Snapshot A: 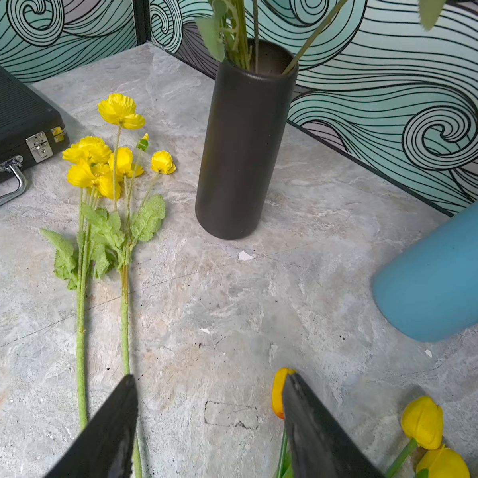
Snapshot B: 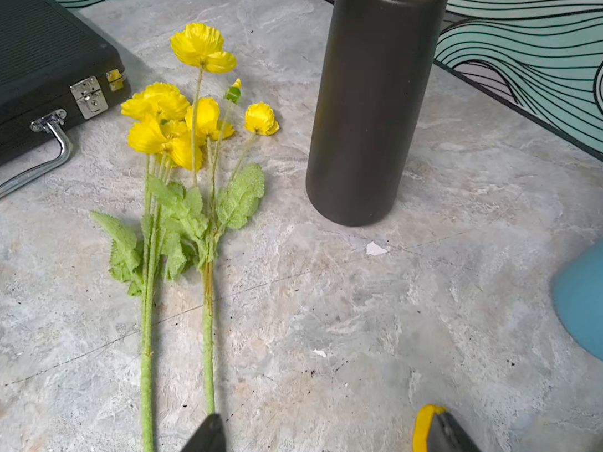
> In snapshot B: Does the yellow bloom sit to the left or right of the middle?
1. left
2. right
1.
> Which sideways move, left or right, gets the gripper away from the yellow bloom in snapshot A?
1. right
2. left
1.
